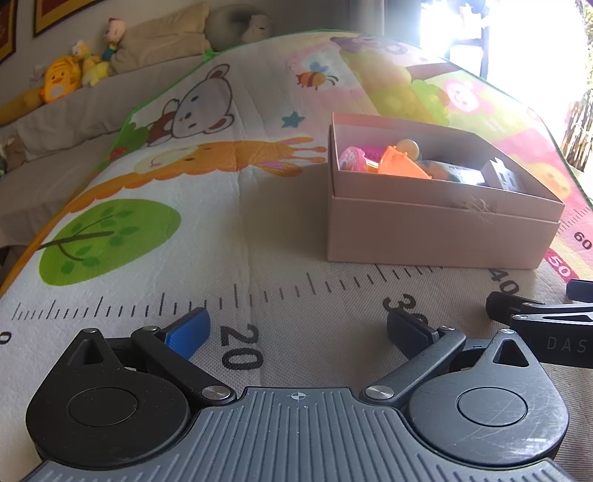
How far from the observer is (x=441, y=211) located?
0.534 ft

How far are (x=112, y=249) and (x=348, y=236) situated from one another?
0.656 feet

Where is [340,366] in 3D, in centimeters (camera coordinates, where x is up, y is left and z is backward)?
(-6.4, -2.3, -13.4)

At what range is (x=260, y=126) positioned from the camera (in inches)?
20.22

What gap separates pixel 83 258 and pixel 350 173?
234 millimetres

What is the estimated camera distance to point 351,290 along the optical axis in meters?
0.177

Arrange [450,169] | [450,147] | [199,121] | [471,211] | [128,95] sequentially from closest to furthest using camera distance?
[471,211], [450,169], [450,147], [199,121], [128,95]

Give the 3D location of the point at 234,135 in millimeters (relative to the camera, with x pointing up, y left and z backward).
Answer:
(210, 122, -499)

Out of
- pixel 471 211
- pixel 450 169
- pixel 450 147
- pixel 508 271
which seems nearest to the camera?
pixel 471 211

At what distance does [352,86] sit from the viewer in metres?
0.467

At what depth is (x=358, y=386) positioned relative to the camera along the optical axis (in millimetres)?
124

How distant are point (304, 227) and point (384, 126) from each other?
185 millimetres

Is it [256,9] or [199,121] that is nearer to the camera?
[199,121]

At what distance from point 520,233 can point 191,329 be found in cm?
23.2

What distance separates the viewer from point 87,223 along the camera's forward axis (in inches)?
9.46

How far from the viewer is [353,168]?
8.59 inches

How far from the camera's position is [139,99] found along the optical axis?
3.130ft

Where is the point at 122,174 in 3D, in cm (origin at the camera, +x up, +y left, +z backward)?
(10.4, 25.9, -34.3)

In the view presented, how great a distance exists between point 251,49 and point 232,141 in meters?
0.318

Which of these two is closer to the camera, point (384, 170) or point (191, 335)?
point (191, 335)

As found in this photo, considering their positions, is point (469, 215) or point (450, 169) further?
point (450, 169)

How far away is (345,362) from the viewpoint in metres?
0.135

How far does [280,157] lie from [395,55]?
0.372 metres
